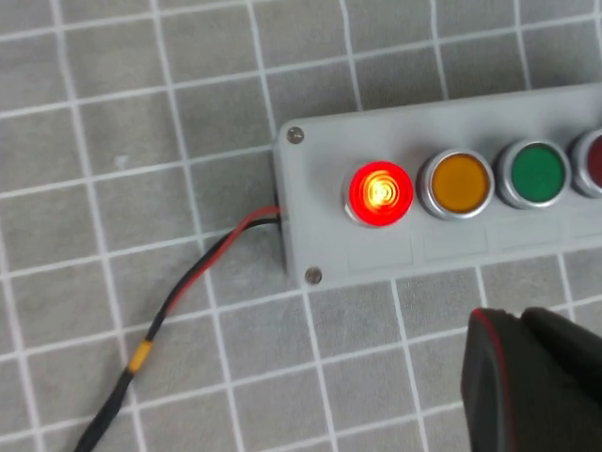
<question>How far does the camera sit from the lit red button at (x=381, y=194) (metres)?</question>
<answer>Close to 0.220 metres.</answer>
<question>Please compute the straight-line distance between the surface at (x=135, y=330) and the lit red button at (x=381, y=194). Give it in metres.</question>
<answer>That's roughly 0.148 metres.</answer>
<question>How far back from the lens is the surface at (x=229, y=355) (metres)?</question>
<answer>0.295 metres or so.</answer>
